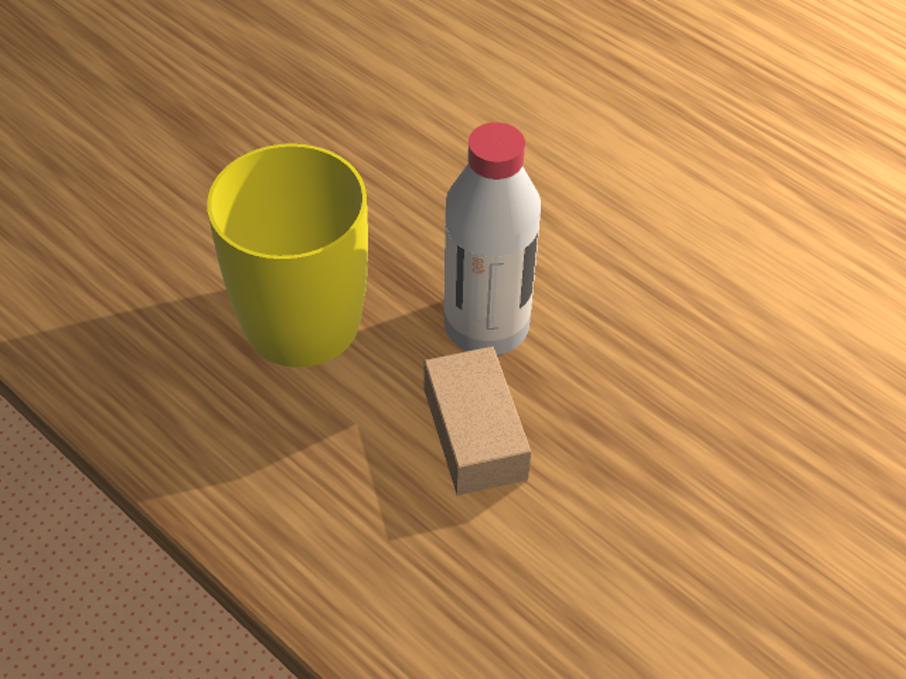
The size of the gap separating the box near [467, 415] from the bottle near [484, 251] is 0.015 meters.
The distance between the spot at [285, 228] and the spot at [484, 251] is 0.145 meters.
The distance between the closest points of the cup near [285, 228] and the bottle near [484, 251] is 0.044 meters.
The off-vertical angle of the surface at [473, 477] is 0°.
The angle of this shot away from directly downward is 38°.
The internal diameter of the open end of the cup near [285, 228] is 0.083 meters.
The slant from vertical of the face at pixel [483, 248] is 0°.
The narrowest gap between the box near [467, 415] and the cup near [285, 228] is 0.052 meters.
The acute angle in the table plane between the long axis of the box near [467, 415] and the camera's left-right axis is 75°.
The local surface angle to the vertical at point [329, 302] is 3°.
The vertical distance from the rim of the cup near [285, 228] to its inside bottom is 0.104 meters.
